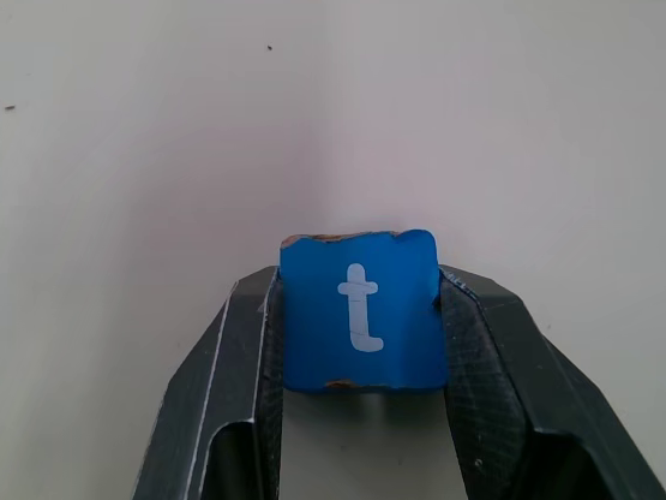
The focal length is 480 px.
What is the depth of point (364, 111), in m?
0.13
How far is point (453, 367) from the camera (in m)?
0.09
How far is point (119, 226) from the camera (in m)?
0.12
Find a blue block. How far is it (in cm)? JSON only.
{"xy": [364, 328], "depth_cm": 9.4}
